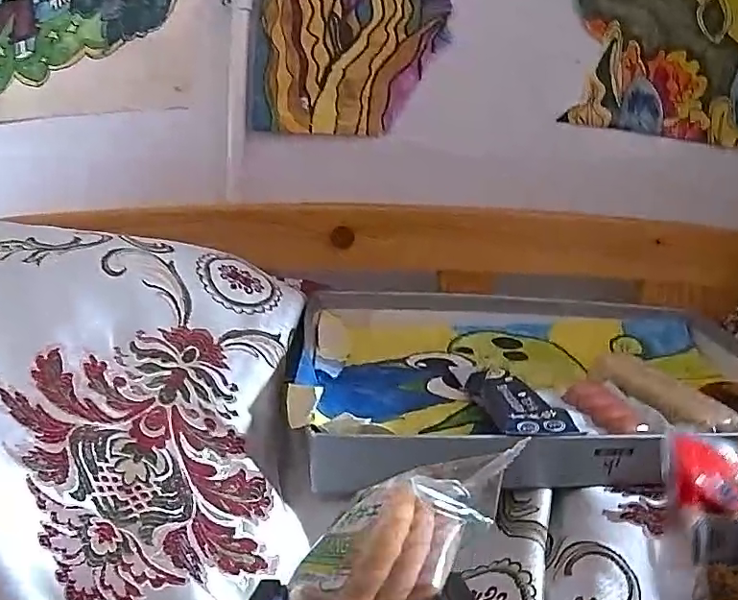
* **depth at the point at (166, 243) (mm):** 498
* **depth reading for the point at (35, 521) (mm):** 279
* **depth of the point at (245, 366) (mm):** 429
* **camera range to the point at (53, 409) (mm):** 342
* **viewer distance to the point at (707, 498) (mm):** 176
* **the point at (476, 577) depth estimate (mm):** 328
